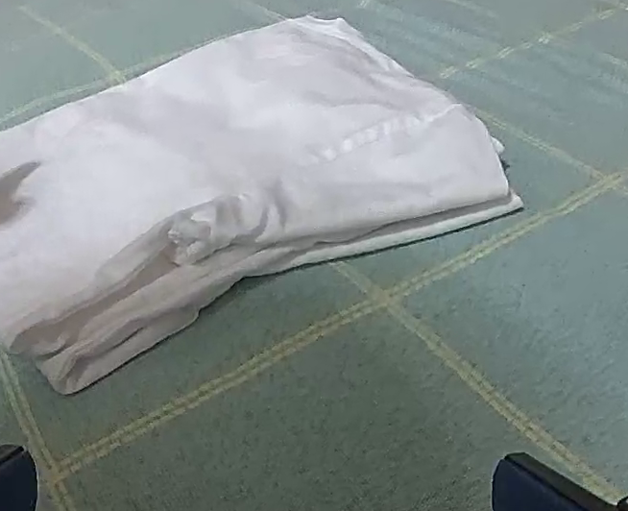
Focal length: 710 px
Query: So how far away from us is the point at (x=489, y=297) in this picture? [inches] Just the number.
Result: 11.0
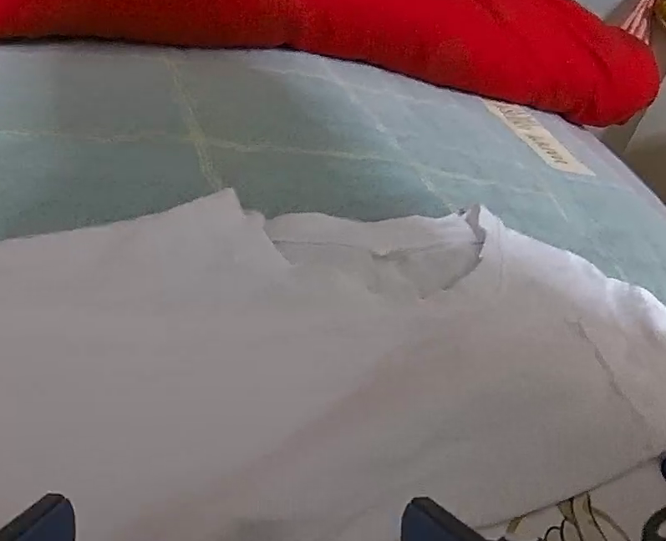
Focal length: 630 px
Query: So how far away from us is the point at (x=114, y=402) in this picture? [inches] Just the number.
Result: 7.9
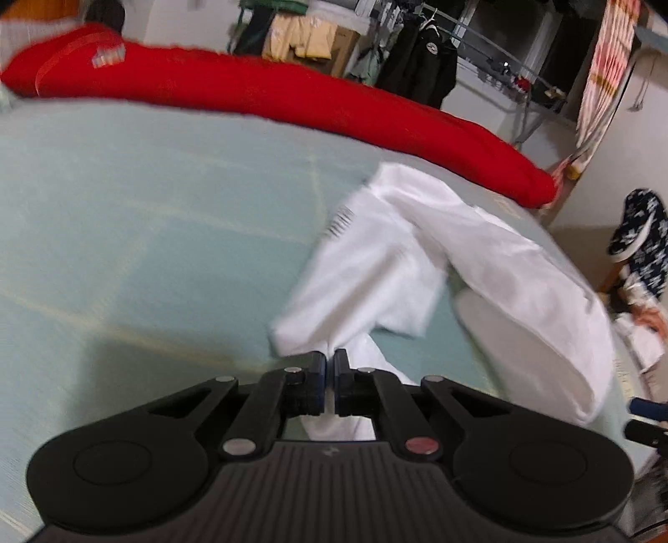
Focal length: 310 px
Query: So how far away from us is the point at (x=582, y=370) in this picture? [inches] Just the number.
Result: 6.6
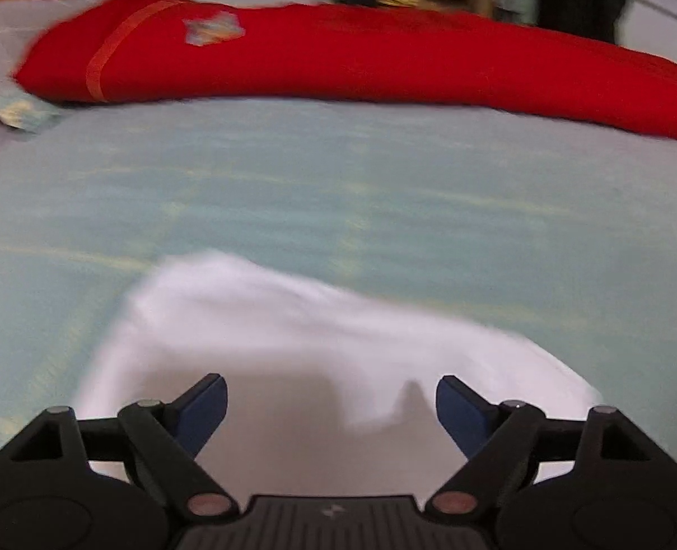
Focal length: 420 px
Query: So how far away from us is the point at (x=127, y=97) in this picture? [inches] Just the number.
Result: 23.3
